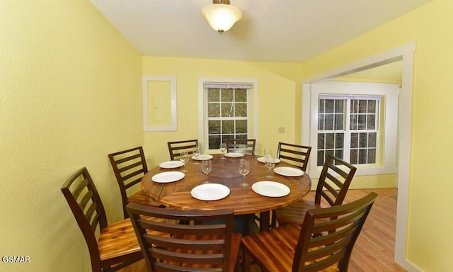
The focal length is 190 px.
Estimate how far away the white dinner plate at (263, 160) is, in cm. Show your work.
Edges: (256, 159), (280, 161)
Real size ~ 27.4 cm
Apparent size = sqrt((280 - 256)**2 + (161 - 159)**2) = 24 px
Depth = focal length * real size / apparent size = 190 * 27.4 / 24 = 216.9 cm
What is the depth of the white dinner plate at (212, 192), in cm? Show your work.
Edges: (190, 192), (230, 192)
Real size ~ 27.8 cm
Apparent size = 230 - 190 = 40 px
Depth = focal length * real size / apparent size = 190 * 27.8 / 40 = 132.1 cm
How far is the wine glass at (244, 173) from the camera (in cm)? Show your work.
Edges: (244, 158), (244, 186)
Real size ~ 23.0 cm
Apparent size = 186 - 158 = 28 px
Depth = focal length * real size / apparent size = 190 * 23.0 / 28 = 156.1 cm
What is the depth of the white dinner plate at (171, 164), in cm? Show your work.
Edges: (158, 165), (184, 163)
Real size ~ 27.3 cm
Apparent size = sqrt((184 - 158)**2 + (165 - 163)**2) = 26 px
Depth = focal length * real size / apparent size = 190 * 27.3 / 26 = 199.5 cm
